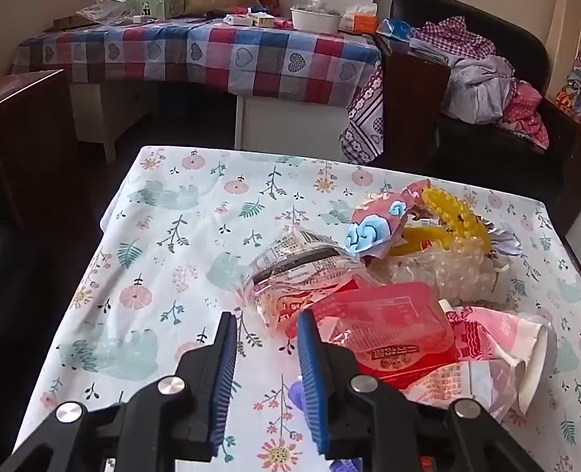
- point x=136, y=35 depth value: 0.84 metres
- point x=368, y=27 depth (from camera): 1.11 metres
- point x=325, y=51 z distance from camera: 0.85 metres
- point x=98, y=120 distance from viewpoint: 1.06 metres
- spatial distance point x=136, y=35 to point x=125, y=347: 1.02 metres
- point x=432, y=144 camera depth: 0.93 metres
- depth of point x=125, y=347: 0.19 metres
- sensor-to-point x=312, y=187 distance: 0.34 metres
